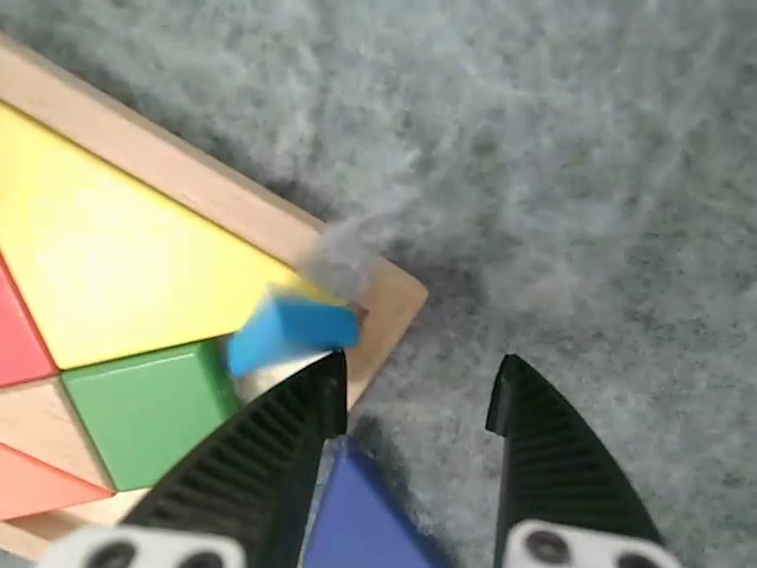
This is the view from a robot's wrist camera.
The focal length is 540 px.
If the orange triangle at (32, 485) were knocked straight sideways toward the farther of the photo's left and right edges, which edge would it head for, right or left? right
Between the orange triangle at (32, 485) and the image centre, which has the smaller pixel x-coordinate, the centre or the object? the object
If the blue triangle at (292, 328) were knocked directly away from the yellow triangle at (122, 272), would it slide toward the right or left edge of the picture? right
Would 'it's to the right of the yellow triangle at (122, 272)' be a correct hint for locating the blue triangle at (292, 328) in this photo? yes
